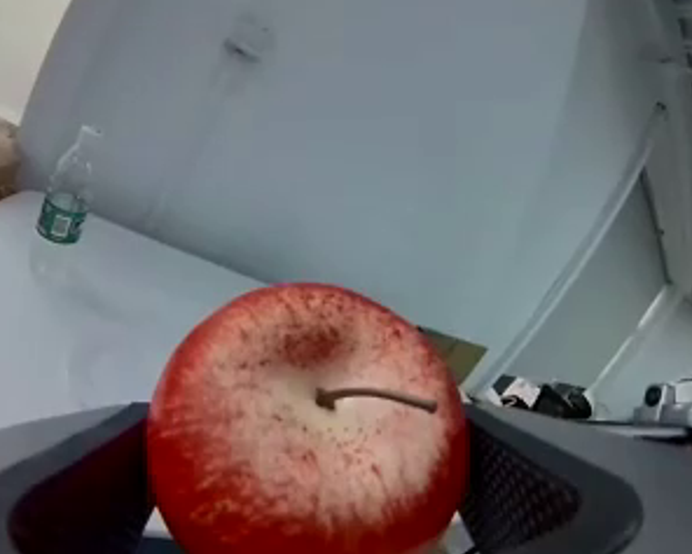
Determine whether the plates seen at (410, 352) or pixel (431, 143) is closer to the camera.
This photo doesn't show any plates.
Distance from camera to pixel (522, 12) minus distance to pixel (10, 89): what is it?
Approximately 29.9 cm
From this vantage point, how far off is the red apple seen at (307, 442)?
Approximately 8.0 cm
